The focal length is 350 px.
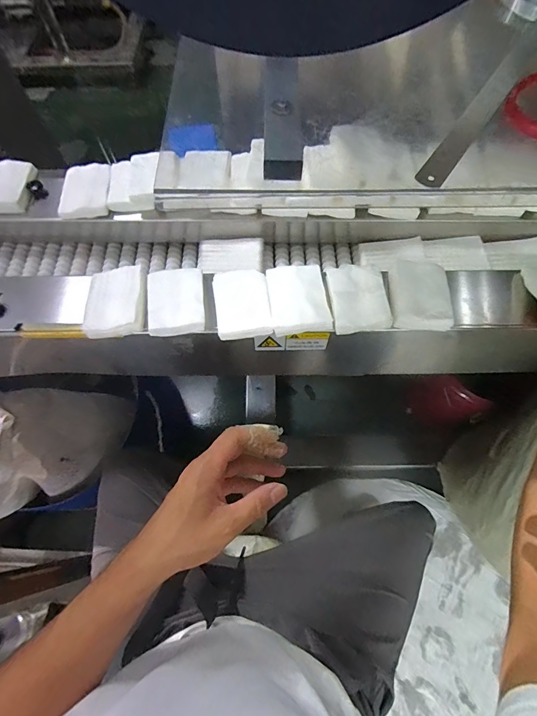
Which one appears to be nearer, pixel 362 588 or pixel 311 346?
pixel 311 346

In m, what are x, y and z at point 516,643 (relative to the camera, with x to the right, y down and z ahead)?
(0.217, 0.250, 0.305)

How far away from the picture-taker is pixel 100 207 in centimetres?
53.0

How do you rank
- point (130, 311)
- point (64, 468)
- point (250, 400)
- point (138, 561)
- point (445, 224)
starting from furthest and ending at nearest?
point (250, 400) > point (64, 468) > point (445, 224) > point (130, 311) > point (138, 561)

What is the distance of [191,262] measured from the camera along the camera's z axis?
1.952ft

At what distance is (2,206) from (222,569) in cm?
65.9

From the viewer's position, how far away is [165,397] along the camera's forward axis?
132.8 cm

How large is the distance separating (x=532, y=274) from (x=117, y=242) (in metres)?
0.645

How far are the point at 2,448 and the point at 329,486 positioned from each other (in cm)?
95.7

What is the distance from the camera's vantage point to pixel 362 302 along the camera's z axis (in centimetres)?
45.1

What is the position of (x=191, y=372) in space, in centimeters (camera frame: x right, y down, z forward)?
(-30.0, 5.5, 136.0)

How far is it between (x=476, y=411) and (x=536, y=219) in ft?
2.308

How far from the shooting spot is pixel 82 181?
55.3 centimetres

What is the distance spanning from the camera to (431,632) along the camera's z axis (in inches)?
41.64

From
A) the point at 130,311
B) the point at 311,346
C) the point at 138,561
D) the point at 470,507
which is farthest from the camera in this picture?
the point at 470,507

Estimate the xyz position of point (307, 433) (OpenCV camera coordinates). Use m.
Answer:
(0.155, 0.297, 1.374)

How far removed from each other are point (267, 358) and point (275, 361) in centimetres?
4.0

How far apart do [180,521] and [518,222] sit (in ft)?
2.122

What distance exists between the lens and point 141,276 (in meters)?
0.470

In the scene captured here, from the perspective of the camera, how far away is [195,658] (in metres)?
0.355

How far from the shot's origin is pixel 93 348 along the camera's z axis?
0.904 m

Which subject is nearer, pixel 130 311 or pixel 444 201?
pixel 130 311

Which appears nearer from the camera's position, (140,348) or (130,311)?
(130,311)
